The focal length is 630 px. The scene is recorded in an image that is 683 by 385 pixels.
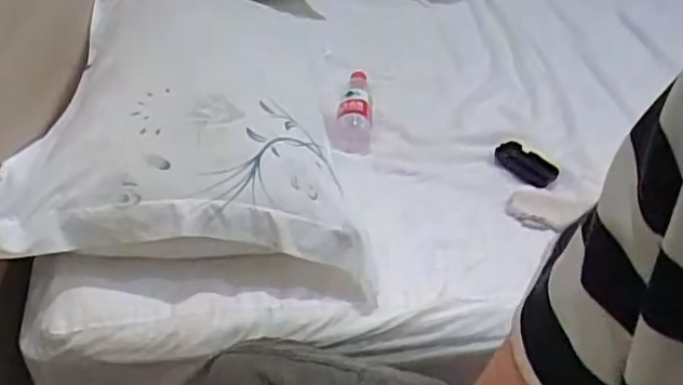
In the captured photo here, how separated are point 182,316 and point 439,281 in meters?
0.333

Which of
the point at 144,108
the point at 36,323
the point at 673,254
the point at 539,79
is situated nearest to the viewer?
the point at 673,254

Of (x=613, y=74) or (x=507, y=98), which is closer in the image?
(x=507, y=98)

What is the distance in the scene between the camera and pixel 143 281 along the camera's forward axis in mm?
768

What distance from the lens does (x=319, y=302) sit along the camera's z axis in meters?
0.784

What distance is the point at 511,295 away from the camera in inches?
32.61

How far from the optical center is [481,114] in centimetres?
124.6

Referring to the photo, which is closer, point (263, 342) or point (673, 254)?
point (673, 254)

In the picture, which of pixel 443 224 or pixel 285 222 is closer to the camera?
pixel 285 222

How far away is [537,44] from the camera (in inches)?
60.03

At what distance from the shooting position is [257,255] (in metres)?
0.789

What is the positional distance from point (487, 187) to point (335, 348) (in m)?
0.414

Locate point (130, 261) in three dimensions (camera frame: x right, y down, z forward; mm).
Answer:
(-261, 85, 778)

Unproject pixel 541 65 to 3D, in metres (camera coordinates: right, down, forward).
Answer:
(0.467, -0.296, 1.469)

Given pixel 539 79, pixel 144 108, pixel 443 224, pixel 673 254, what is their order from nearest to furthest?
1. pixel 673 254
2. pixel 144 108
3. pixel 443 224
4. pixel 539 79

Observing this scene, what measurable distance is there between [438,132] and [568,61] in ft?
1.838

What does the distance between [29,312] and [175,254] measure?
0.182 m

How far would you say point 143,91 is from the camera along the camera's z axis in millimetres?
842

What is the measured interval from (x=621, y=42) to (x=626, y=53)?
0.146 feet

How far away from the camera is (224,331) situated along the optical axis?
2.439ft

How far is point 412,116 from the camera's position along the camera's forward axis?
1173mm

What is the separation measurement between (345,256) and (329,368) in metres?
0.148

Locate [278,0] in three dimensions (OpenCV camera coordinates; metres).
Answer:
(-0.139, -0.421, 1.385)
